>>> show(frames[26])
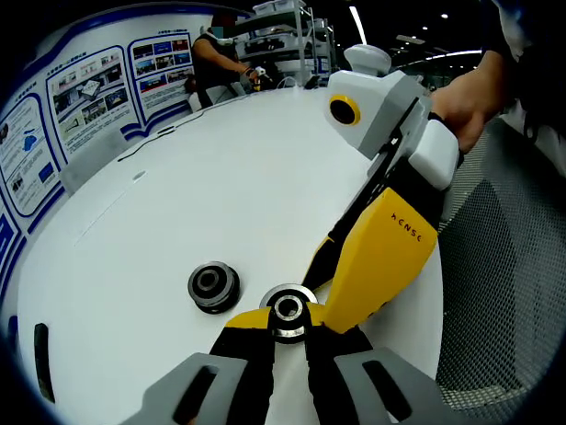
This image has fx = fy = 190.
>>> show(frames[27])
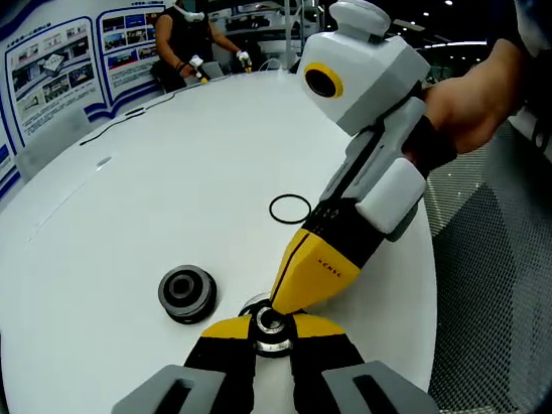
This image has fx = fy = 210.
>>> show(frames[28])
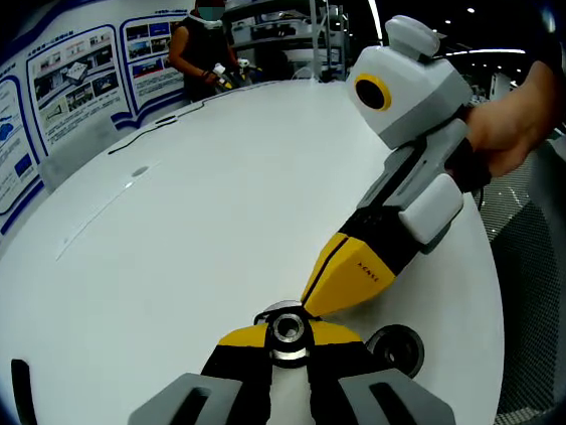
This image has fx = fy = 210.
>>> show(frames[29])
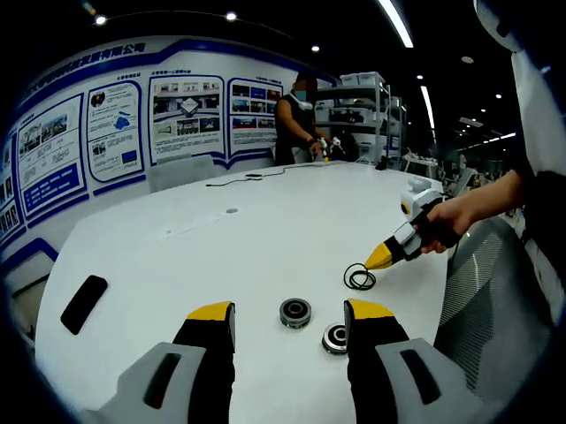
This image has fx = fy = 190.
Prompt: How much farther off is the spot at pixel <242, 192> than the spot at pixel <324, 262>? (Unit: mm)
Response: 433

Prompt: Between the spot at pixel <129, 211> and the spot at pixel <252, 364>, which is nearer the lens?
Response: spot at pixel <252, 364>

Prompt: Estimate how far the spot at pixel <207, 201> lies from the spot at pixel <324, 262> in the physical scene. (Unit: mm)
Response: 526

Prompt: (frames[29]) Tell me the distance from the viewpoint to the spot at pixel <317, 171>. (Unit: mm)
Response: 1224

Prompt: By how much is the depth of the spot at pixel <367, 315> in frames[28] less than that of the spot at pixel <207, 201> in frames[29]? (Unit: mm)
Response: 544

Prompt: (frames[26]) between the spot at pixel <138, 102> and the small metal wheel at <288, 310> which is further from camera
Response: spot at pixel <138, 102>

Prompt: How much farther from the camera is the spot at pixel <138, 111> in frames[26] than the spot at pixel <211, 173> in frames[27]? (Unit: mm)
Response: 1219

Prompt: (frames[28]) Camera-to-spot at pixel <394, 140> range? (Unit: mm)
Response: 134

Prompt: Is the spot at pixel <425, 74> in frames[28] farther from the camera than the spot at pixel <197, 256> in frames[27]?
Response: no

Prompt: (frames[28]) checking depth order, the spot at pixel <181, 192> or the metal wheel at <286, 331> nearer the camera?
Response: metal wheel at <286, 331>

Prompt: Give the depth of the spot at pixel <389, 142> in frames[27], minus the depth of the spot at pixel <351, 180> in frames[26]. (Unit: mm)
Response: -174

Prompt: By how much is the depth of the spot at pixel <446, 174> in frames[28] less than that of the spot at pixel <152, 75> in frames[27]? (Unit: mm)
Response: 1760

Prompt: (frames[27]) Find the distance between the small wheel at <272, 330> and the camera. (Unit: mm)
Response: 117

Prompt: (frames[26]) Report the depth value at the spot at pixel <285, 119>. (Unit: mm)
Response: 544

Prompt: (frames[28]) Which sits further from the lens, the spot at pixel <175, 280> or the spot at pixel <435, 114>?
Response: spot at pixel <175, 280>

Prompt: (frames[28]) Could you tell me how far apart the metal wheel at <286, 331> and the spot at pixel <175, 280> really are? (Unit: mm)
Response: 115

